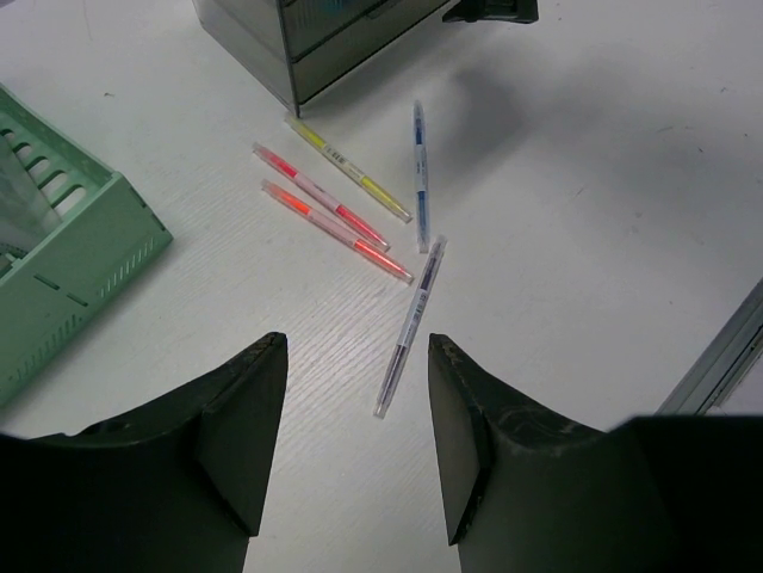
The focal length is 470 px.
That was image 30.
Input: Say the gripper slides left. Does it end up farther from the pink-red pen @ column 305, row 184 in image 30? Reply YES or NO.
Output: NO
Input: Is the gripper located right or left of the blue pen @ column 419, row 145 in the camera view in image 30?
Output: Left
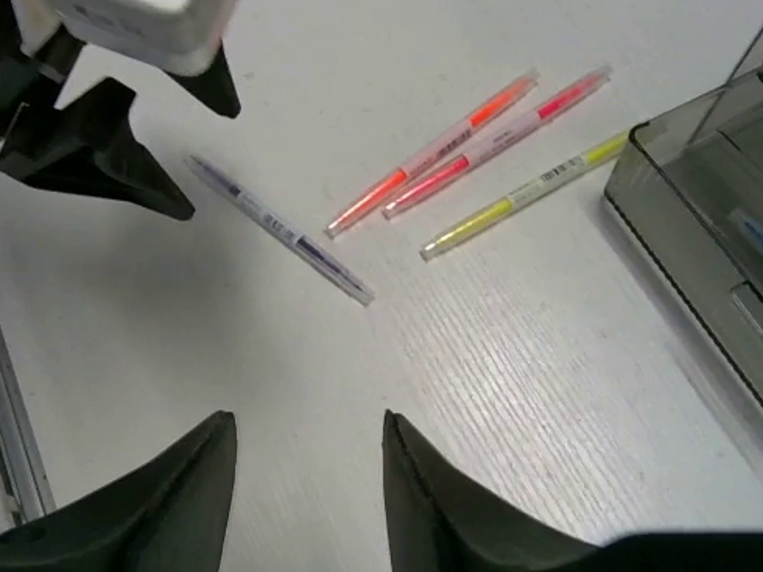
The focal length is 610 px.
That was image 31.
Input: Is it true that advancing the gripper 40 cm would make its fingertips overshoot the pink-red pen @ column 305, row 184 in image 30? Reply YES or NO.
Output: YES
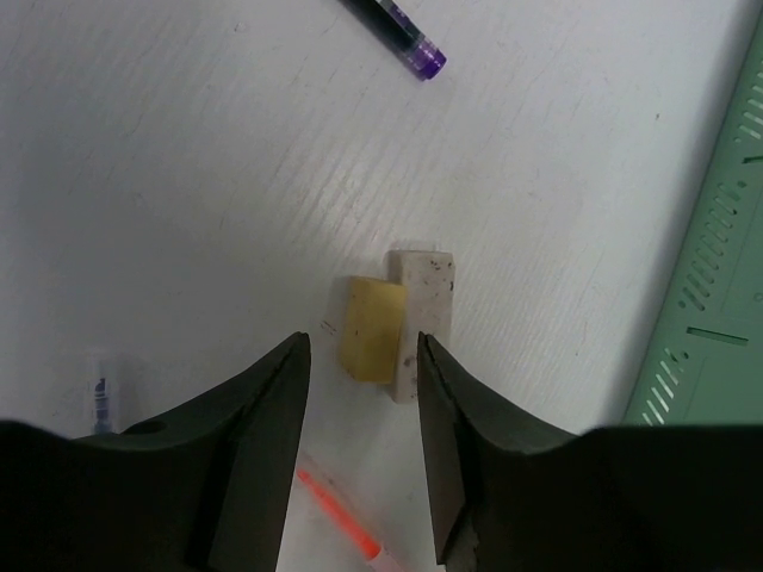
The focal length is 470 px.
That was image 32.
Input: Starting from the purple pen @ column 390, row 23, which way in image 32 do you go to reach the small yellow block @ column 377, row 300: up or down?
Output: Down
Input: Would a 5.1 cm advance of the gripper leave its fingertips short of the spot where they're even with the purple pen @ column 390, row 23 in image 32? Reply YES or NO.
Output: YES
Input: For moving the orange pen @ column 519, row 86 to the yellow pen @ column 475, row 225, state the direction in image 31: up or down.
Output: Down
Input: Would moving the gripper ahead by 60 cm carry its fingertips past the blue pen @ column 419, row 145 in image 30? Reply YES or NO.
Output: YES
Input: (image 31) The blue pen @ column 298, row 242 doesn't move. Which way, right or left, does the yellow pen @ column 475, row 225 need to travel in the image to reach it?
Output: Left
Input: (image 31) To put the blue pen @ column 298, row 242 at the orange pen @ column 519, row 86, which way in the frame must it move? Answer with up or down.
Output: Up
